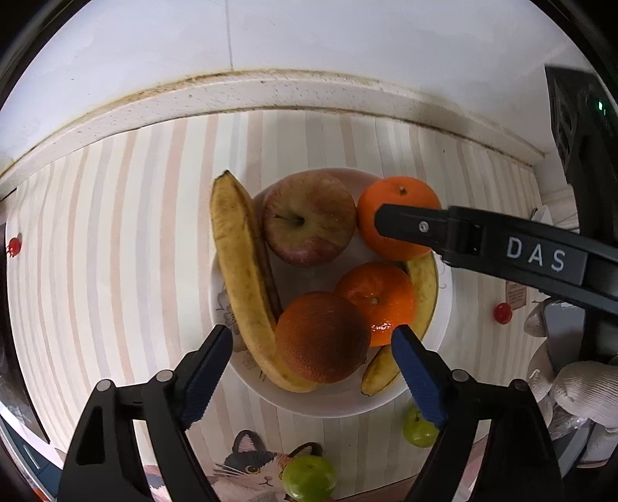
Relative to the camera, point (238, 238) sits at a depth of 13.8 cm.
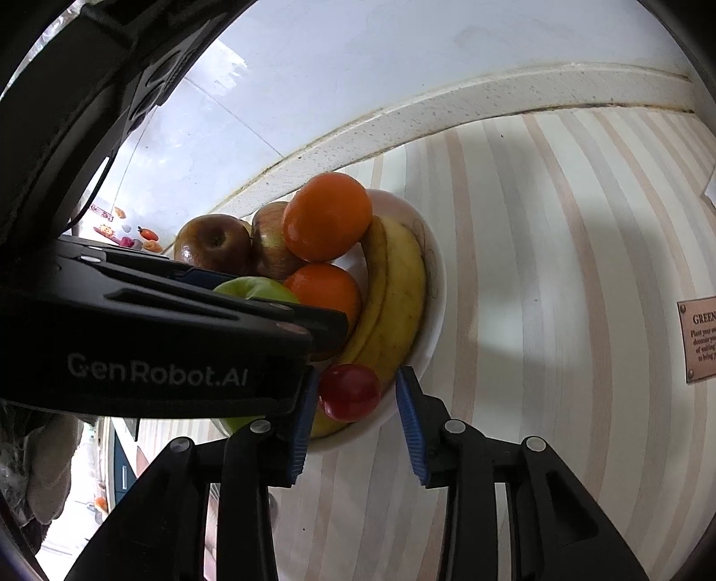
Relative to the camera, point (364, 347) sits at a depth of 14.3 cm.
